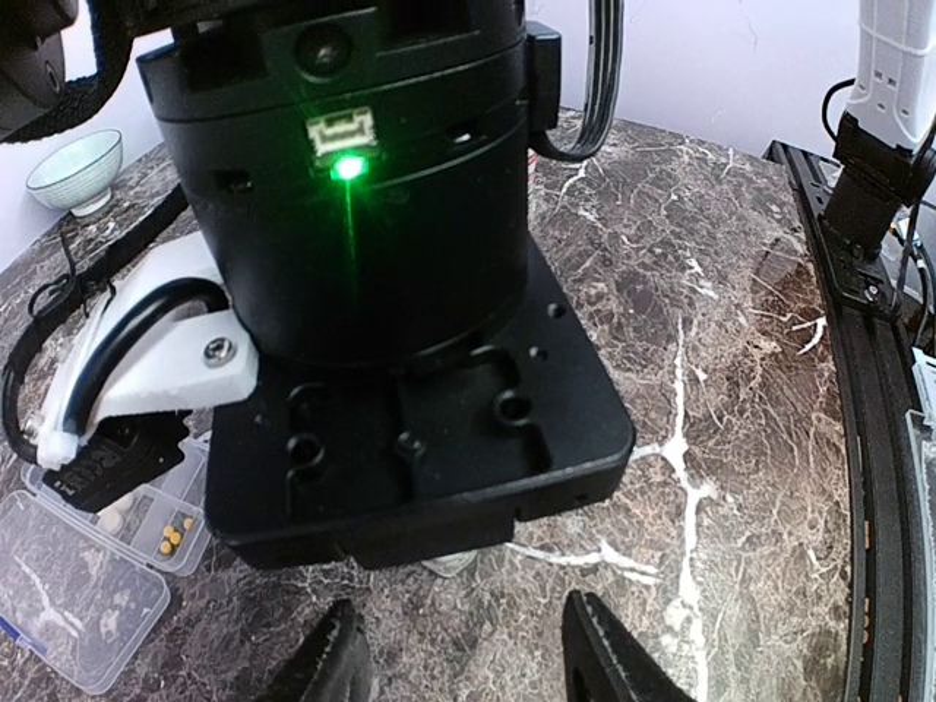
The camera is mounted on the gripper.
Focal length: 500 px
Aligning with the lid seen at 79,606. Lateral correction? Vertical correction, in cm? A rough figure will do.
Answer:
left: 19 cm; down: 10 cm
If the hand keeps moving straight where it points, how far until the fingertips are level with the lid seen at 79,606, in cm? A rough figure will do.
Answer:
5 cm
